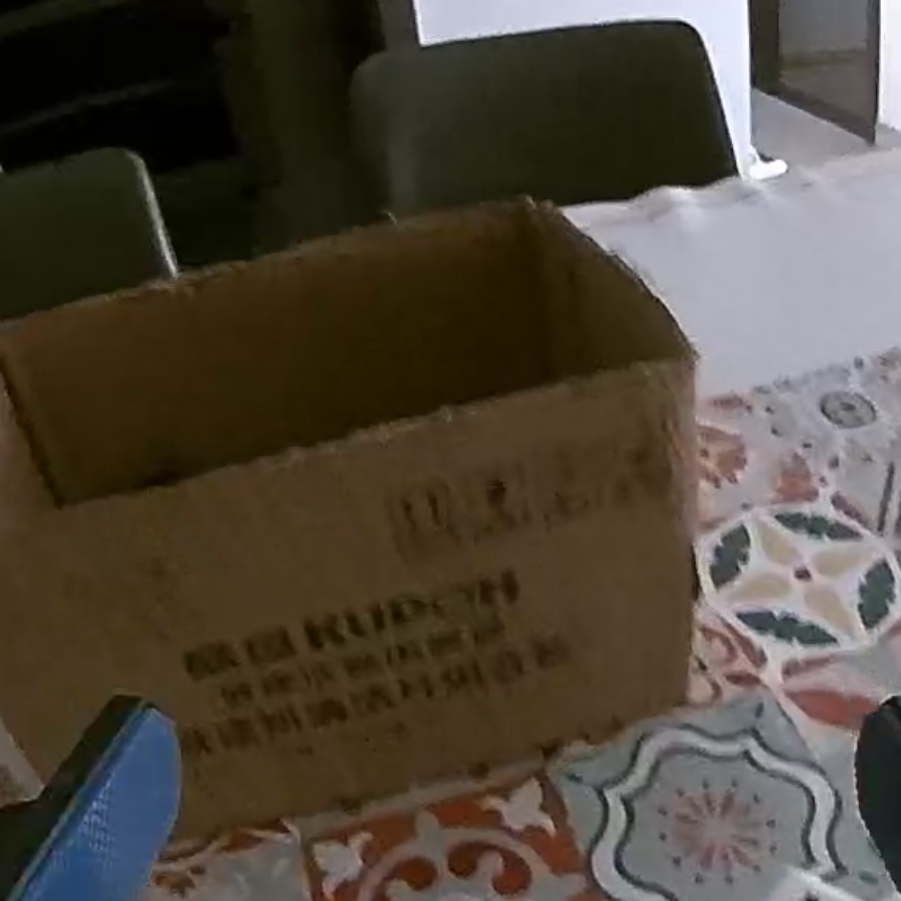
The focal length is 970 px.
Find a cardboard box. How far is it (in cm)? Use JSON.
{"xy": [358, 503], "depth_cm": 25.4}
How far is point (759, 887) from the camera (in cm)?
28.5
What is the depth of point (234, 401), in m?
0.38
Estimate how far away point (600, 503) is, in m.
0.28
